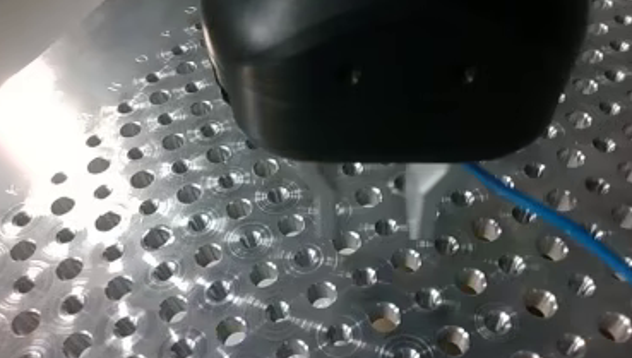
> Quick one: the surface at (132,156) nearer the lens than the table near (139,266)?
No
